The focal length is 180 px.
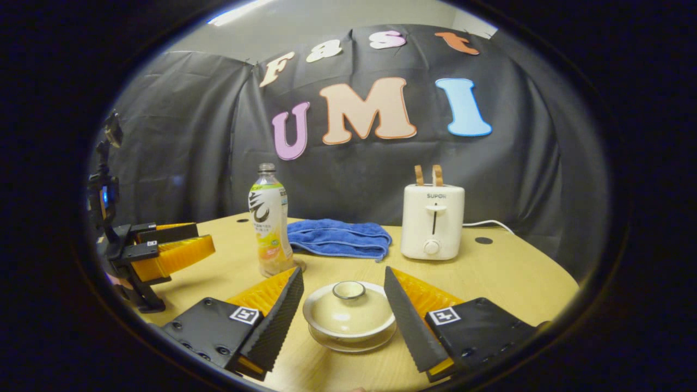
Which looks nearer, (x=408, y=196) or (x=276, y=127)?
(x=408, y=196)

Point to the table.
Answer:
[506, 277]

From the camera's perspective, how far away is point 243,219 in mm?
743

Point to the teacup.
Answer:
(350,335)

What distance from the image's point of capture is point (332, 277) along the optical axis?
0.294 meters

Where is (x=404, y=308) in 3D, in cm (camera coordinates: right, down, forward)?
(3.4, 7.5, 8.3)

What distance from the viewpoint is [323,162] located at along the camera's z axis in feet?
2.491

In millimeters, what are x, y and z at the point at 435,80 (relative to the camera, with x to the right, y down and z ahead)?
(368, -584, 511)

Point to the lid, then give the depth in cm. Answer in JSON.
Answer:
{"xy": [349, 310], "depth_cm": 12.8}

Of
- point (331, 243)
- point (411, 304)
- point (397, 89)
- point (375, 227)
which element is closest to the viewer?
point (411, 304)

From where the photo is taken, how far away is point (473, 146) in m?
0.489

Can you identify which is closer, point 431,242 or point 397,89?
point 431,242

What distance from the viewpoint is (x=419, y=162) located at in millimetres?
612

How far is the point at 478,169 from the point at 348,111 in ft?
1.929

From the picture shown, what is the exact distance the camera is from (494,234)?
16.83 inches

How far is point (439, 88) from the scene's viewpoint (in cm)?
51.2

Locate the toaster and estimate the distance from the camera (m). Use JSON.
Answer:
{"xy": [432, 220], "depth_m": 0.318}

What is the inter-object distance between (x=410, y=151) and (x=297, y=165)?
0.527m

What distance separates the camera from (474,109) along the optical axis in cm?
45.6

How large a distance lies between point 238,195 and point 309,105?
0.768 meters

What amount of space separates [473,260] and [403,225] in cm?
19.7
